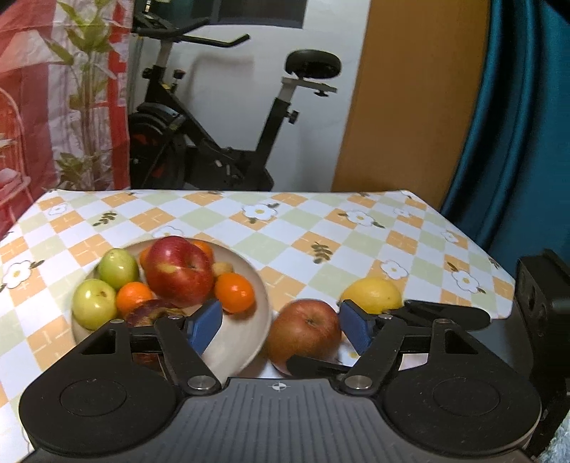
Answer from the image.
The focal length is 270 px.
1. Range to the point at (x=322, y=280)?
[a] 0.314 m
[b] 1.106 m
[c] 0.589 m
[a]
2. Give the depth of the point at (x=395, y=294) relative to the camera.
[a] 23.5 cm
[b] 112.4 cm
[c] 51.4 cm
[a]
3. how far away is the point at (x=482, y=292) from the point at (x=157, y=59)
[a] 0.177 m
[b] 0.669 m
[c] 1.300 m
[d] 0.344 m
[c]
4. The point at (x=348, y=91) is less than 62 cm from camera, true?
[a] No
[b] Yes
[a]
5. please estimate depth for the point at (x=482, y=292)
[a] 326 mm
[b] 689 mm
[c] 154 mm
[a]
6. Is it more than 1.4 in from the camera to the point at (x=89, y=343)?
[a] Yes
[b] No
[a]
